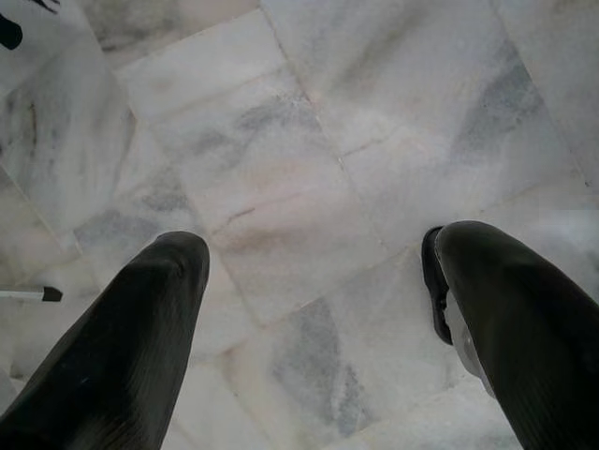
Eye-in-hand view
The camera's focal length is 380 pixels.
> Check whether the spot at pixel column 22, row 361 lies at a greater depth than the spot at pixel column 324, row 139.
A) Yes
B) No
A) Yes
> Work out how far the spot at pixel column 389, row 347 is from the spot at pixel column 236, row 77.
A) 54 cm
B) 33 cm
A) 54 cm
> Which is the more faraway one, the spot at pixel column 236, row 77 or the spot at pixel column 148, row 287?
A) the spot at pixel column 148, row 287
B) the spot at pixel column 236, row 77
B) the spot at pixel column 236, row 77
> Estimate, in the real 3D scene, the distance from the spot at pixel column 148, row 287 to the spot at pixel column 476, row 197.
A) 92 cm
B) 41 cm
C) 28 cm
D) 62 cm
D) 62 cm
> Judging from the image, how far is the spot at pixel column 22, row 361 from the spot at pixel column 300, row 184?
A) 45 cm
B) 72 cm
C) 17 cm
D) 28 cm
B) 72 cm
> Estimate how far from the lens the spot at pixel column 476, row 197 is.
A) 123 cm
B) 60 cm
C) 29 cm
B) 60 cm
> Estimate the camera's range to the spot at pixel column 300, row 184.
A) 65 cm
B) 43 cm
A) 65 cm
